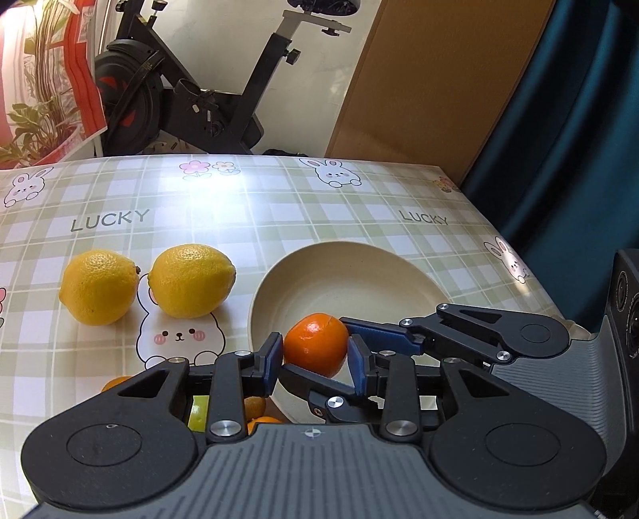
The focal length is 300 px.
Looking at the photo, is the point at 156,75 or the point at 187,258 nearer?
the point at 187,258

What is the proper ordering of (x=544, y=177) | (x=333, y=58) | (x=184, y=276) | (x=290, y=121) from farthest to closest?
(x=290, y=121) > (x=333, y=58) > (x=544, y=177) > (x=184, y=276)

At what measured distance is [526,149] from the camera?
46.0 cm

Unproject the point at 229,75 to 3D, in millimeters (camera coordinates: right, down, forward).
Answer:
(-350, -811, 1023)

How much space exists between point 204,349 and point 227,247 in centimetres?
10.7

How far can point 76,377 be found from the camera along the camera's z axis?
157 millimetres

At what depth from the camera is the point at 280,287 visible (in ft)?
0.807

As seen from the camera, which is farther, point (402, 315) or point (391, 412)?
point (402, 315)

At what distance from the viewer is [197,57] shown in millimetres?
940

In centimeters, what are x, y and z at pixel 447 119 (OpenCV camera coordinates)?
(27.6, -30.9, 51.7)

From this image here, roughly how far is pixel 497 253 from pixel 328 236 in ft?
0.984

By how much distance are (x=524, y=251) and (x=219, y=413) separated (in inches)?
23.80

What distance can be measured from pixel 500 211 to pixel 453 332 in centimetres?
52.5

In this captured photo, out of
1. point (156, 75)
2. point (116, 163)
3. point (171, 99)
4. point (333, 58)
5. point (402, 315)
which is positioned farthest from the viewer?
point (333, 58)

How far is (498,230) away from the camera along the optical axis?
22.02 inches

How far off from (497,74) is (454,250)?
39.9cm

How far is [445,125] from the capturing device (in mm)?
527

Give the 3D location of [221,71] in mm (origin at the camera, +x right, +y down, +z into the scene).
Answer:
(-381, -827, 1008)

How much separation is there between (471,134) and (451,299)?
42.3cm

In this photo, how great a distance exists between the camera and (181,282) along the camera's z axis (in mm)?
193

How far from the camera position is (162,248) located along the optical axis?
0.256 m

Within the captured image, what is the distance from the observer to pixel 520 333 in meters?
0.144

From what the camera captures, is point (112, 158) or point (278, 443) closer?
point (278, 443)
